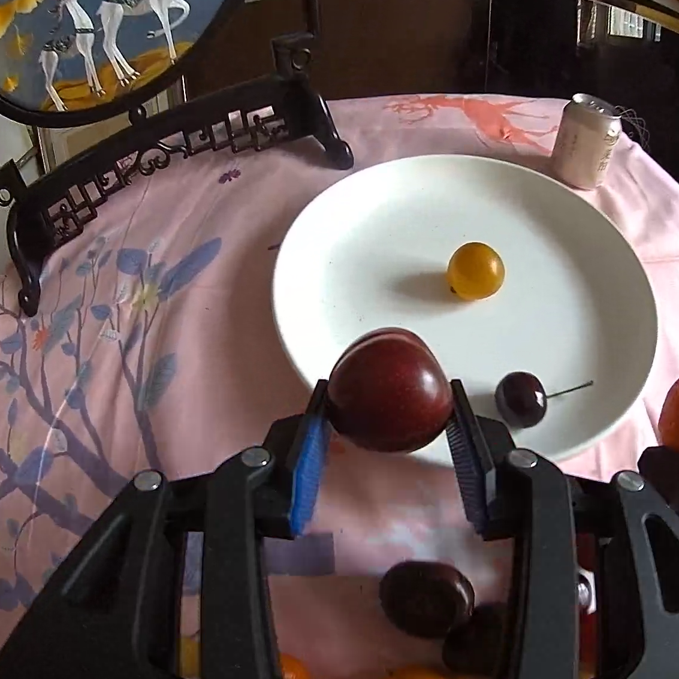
> If the arm drove the camera straight at either of the dark cherry at (521, 398) or the dark red plum at the same speed, which would leave more time to stop before impact?
the dark cherry
> If the camera photo were rotated 360 degrees, which side of the dark cherry at (521, 398) would the dark red plum appear on: left or right?
left
> In a 1x2 grid whose cells are indexed by increasing x, which cell contains the dark cherry at (521, 398), column 1 or column 0?
column 1
